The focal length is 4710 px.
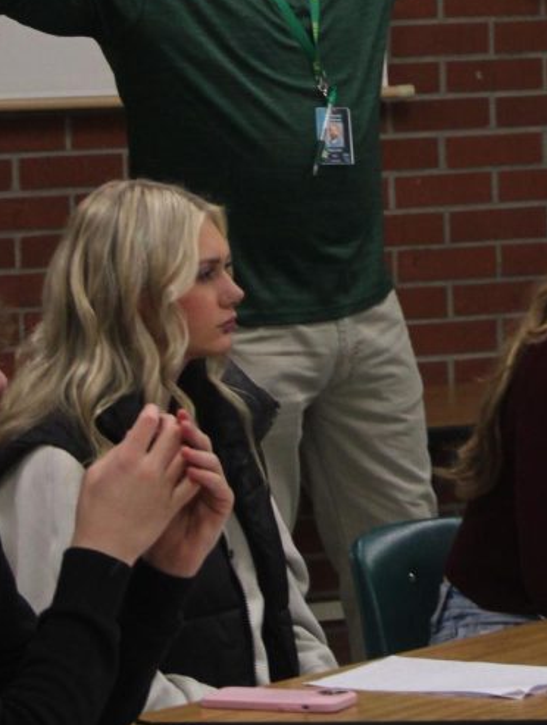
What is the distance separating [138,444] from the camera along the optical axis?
4.55 meters

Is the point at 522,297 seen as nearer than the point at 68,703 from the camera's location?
No

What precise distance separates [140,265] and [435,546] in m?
1.07

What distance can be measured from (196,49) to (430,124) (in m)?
1.99

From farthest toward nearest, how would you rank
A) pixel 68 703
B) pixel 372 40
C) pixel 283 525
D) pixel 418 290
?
1. pixel 418 290
2. pixel 372 40
3. pixel 283 525
4. pixel 68 703

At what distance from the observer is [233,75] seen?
8.22 m

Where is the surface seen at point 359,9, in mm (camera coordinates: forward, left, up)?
(8487, -155, 637)

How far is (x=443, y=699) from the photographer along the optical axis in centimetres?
520

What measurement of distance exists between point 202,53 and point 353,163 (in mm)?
358

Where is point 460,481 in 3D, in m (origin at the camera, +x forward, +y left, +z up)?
(6.61, -0.26, -0.17)

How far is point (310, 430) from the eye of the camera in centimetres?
889

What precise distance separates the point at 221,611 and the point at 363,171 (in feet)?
8.49

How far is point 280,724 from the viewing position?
5052mm

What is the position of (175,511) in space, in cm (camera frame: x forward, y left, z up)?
(458, 9, -14)

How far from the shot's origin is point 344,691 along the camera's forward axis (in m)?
5.21

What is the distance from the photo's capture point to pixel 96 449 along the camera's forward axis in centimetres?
558

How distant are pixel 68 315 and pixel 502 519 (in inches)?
34.7

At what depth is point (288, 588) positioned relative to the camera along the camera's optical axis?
6.32m

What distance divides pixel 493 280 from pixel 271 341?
1965mm

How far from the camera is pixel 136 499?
4508mm

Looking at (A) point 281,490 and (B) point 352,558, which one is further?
(A) point 281,490

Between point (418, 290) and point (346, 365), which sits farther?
point (418, 290)

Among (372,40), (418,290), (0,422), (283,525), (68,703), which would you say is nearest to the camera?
(68,703)
